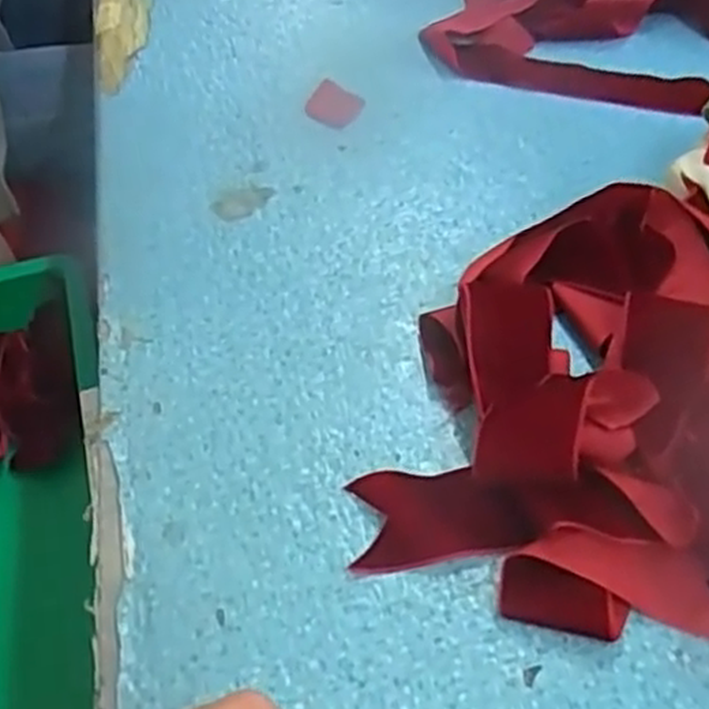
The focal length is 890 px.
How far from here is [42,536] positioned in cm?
67.3

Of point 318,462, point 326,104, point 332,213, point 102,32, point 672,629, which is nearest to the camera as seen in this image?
point 672,629

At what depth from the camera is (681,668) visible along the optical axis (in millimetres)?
328

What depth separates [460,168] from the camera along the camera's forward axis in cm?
50.6

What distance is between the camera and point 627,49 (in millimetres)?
587

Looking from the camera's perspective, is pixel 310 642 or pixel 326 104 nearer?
pixel 310 642

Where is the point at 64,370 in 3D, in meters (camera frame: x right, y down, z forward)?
(-0.219, 0.010, 0.674)

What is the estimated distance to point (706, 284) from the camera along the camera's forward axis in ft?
1.39

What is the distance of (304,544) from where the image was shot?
0.36 meters

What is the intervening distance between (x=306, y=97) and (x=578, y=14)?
0.667 ft

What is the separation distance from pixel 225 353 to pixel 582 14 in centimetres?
36.8

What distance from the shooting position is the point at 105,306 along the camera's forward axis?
1.444ft

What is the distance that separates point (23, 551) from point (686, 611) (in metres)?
0.49

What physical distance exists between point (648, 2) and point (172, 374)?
1.394 feet

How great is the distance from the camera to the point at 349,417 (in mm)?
397

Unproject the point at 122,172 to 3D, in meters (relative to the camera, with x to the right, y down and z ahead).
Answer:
(-0.139, -0.109, 0.516)

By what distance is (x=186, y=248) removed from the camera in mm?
468

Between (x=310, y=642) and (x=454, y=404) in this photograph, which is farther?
(x=454, y=404)

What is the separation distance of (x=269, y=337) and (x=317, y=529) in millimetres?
101

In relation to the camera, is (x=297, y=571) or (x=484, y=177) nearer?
(x=297, y=571)

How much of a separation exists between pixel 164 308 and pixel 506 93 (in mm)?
271

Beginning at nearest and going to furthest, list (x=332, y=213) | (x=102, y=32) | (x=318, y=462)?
(x=318, y=462)
(x=332, y=213)
(x=102, y=32)

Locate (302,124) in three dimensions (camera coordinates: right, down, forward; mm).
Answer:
(-33, -144, 540)
